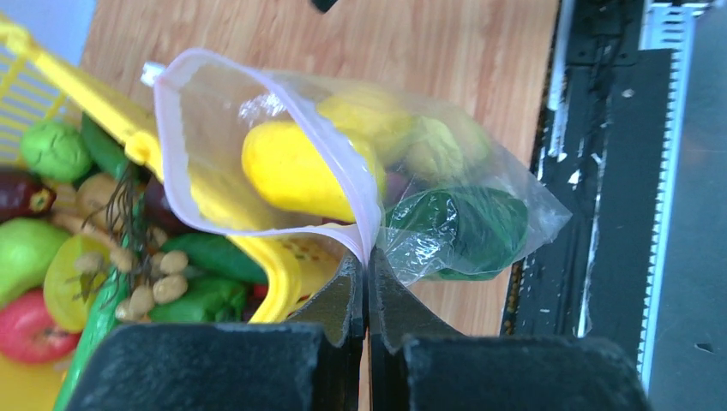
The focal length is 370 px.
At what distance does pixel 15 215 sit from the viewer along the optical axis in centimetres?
39.5

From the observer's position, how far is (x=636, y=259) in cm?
37.2

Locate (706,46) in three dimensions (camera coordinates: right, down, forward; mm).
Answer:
(351, -170, 383)

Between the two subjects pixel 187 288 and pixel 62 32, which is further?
pixel 62 32

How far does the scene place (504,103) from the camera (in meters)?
0.428

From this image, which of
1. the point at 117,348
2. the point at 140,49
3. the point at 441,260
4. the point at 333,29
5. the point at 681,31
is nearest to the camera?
the point at 117,348

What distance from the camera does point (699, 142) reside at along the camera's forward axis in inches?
14.68

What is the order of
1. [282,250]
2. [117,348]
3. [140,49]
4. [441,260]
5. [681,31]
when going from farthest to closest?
1. [140,49]
2. [681,31]
3. [282,250]
4. [441,260]
5. [117,348]

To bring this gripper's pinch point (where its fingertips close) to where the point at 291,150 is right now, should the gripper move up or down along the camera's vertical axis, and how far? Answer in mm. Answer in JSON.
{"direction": "up", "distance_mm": 54}

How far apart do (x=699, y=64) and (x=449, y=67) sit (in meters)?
0.256

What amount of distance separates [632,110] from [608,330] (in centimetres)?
23.2

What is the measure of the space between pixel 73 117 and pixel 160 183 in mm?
209

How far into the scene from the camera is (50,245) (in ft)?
1.240

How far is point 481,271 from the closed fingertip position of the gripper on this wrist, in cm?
6.8

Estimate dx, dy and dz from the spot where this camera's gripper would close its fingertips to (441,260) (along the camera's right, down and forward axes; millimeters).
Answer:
(34, 6, 21)

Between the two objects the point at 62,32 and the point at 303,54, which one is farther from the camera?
the point at 62,32

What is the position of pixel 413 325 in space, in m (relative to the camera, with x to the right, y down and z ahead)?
(0.009, 0.023, 0.074)

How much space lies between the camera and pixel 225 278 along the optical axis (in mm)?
349

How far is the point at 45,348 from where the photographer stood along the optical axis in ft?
1.216

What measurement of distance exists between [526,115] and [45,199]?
21.87 inches

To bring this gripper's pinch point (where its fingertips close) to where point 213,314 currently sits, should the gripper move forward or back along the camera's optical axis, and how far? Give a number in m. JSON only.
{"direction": "forward", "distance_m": 0.181}

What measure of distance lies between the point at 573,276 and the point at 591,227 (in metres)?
0.055

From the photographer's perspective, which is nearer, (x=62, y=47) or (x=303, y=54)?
(x=303, y=54)

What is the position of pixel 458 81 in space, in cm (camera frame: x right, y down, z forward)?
(10.6, -15.3, 44.4)

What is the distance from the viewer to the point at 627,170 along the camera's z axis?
38.4 centimetres

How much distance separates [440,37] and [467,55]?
4.3 cm

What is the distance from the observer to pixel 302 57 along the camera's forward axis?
1.642ft
